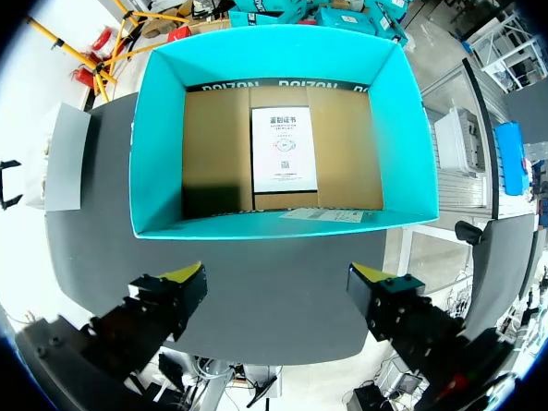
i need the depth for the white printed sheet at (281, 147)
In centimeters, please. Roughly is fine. 34 cm
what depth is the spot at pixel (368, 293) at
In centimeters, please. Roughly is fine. 8 cm
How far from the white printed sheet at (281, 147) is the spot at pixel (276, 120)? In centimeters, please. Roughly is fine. 5 cm
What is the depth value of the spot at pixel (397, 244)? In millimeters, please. 1119 mm
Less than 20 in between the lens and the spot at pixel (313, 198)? yes
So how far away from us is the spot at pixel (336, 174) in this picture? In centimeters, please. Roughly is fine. 34 cm
